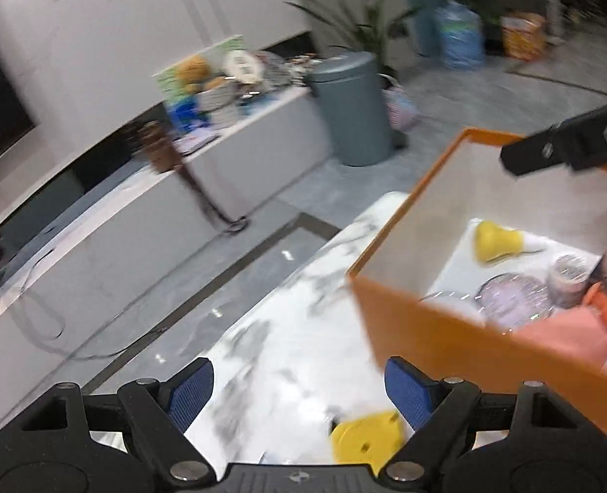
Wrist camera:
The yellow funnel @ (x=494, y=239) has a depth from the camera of 309 mm.
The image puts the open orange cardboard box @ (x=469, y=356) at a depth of 185 mm.
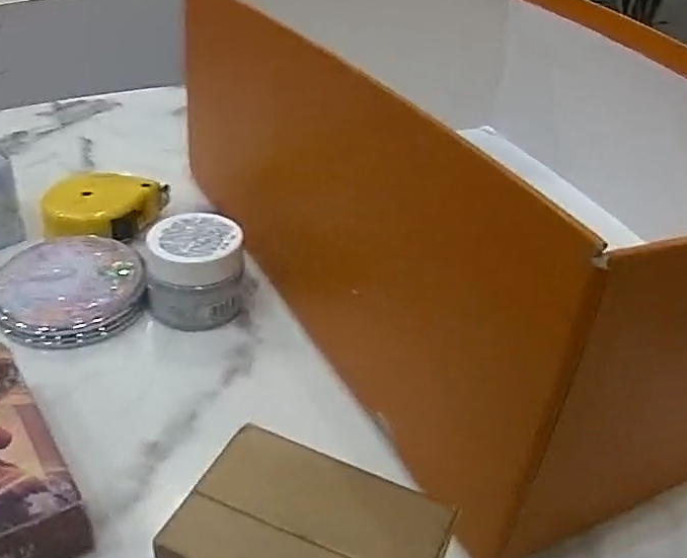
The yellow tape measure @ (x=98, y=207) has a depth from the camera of 354 mm.
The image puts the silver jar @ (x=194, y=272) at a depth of 296 mm.
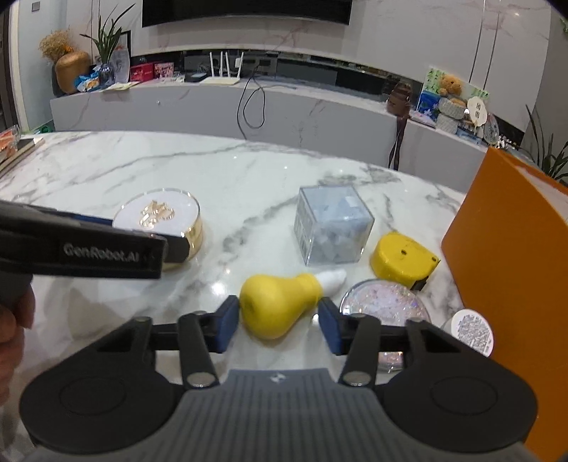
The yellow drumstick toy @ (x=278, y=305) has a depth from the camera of 141 mm.
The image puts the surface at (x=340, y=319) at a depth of 105 mm.
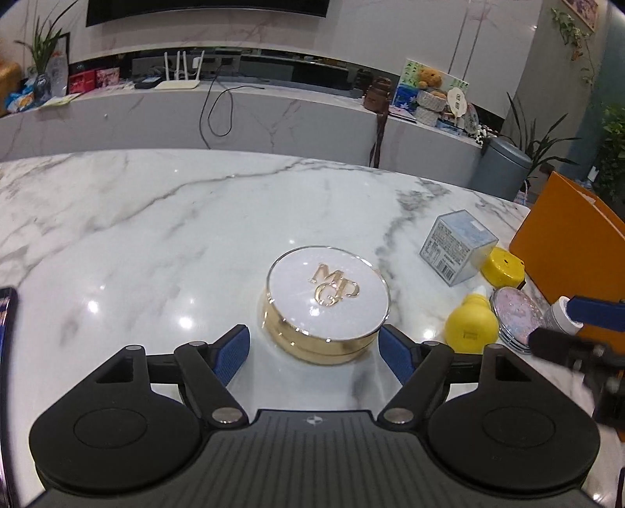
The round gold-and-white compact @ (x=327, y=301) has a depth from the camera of 163 mm.
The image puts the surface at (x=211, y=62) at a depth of 1099 mm.
